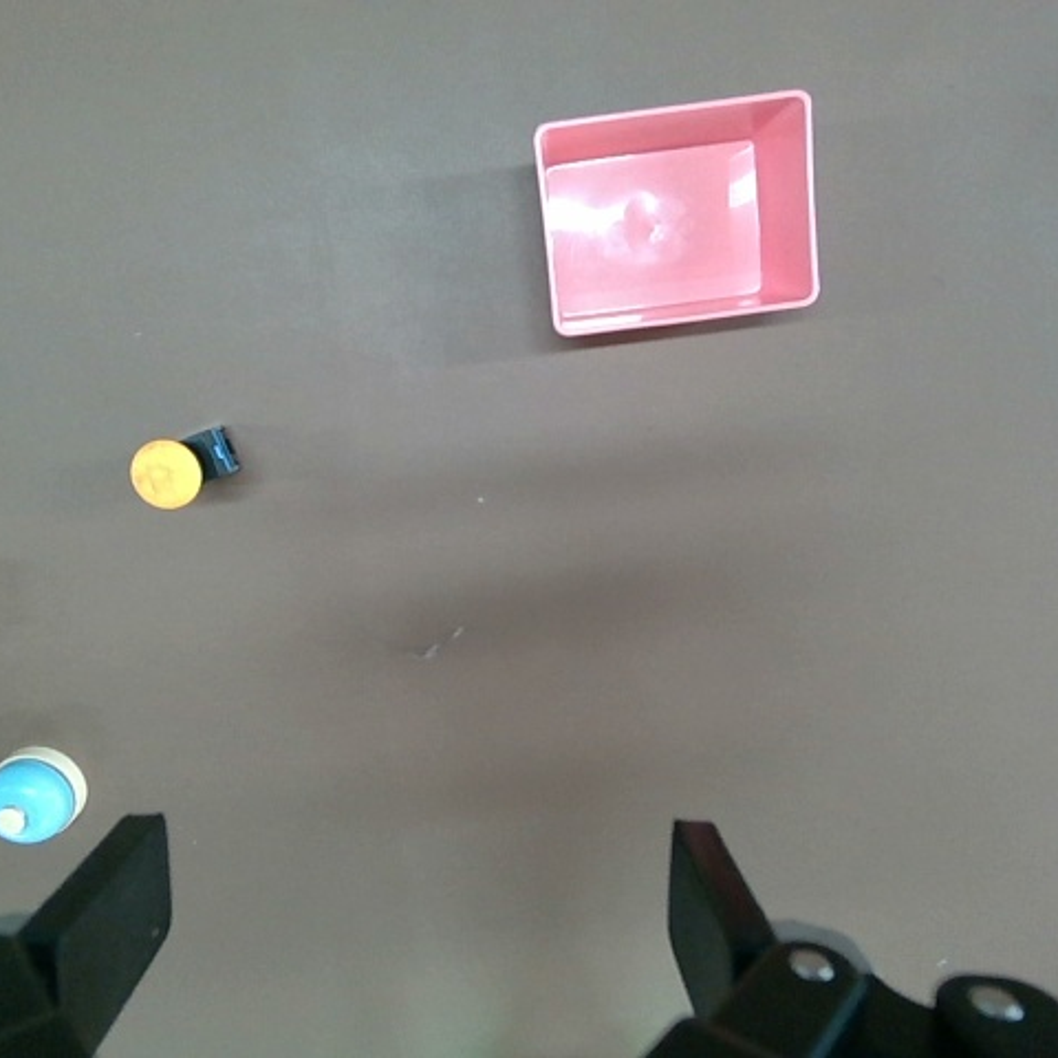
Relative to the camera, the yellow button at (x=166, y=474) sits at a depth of 47.1 centimeters.
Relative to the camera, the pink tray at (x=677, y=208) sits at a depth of 51.2 centimeters.
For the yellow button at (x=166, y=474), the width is 3.8 centimeters.
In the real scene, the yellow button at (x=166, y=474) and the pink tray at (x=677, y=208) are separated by 33.7 centimeters, point to point.
